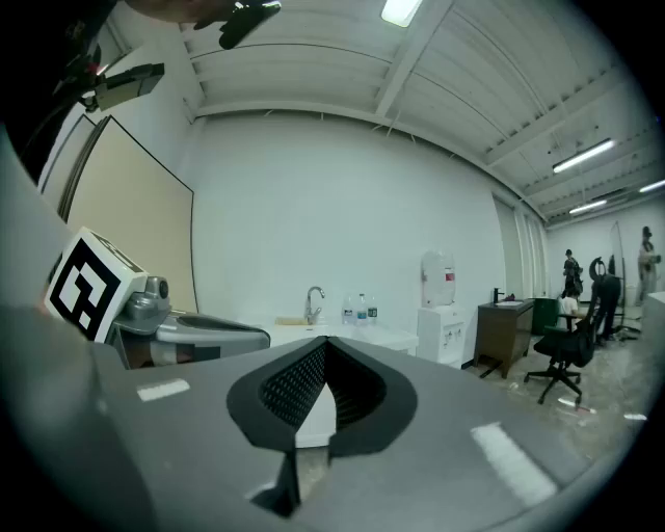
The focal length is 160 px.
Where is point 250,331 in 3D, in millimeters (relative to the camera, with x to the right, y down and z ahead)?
(-75, 64, 129)

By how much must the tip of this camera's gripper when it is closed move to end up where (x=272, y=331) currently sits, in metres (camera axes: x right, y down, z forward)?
(-0.329, 0.340, 0.709)

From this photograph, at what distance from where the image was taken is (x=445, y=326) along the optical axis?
0.969 metres

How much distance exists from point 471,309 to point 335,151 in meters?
2.191

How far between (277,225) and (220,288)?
62.3 centimetres

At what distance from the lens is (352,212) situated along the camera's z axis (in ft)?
4.086

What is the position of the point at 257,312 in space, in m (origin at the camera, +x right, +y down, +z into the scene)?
(-0.528, 0.350, 1.018)

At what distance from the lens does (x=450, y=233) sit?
1438 mm

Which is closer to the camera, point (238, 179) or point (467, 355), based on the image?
point (238, 179)

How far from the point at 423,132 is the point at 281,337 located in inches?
93.98

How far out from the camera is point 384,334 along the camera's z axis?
0.795 m

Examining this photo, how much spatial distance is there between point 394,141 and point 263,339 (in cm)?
213.5

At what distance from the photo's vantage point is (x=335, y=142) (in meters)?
1.321

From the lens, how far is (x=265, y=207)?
1.120 meters

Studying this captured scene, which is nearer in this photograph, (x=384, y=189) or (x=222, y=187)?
(x=222, y=187)

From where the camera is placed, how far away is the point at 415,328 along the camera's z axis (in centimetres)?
121.8

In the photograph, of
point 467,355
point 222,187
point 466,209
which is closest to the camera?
point 222,187

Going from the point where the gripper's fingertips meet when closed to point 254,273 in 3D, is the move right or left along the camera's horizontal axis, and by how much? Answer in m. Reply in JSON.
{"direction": "left", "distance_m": 0.548}

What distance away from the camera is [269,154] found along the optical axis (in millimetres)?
1182

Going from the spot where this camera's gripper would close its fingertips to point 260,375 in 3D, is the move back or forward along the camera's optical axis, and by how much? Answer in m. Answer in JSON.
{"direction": "back", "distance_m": 0.052}

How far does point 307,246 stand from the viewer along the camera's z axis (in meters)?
1.139

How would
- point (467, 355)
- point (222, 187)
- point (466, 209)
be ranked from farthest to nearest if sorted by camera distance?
point (466, 209), point (467, 355), point (222, 187)

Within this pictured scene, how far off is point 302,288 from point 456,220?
179.6 cm

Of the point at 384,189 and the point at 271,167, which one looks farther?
the point at 384,189

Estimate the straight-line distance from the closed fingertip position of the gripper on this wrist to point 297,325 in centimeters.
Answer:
97.9

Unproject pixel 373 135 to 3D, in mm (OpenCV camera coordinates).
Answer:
(457, -1406, 1434)

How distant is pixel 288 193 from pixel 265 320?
0.972m
